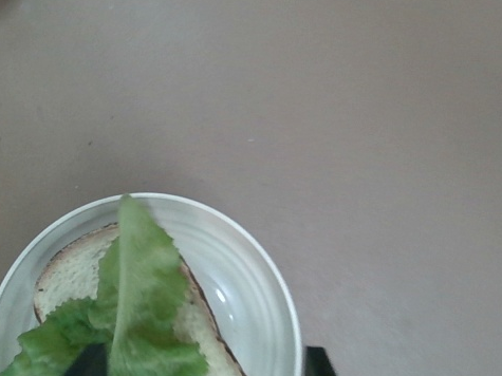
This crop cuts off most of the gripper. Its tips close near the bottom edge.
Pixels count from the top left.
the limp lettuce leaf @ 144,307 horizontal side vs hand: Left.
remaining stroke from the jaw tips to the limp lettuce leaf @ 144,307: 79 millimeters.
